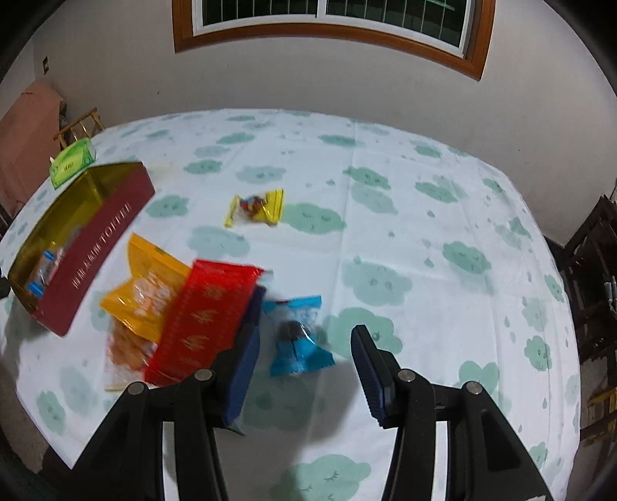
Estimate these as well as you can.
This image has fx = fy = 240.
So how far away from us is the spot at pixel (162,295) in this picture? 0.150 m
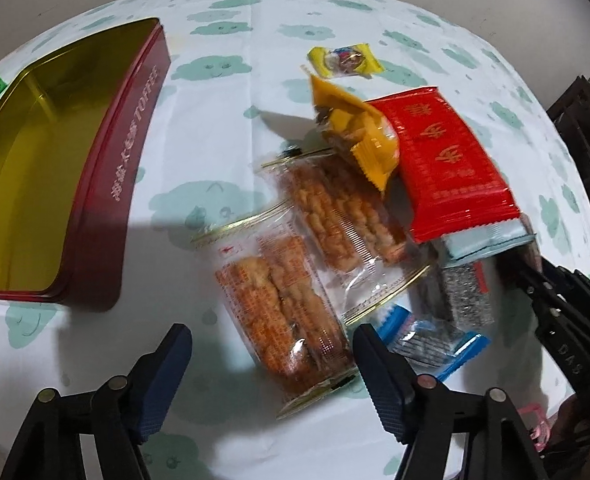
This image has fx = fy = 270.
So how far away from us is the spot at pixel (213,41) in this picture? 0.212 m
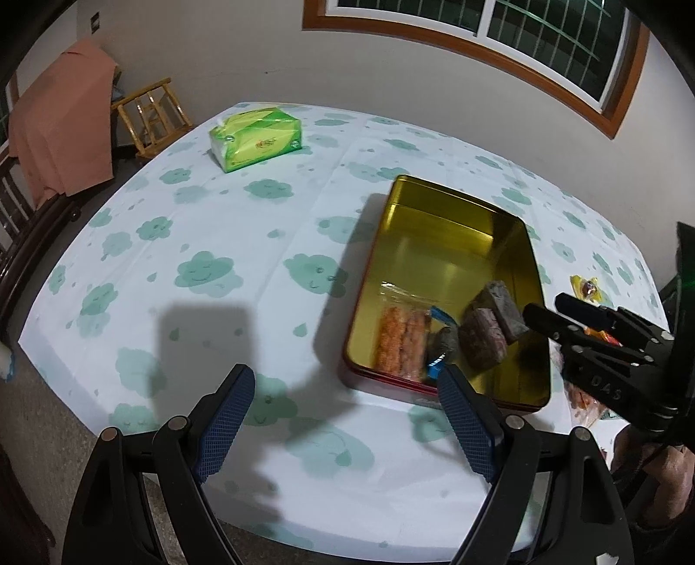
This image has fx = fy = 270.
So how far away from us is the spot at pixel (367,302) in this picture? 0.244 m
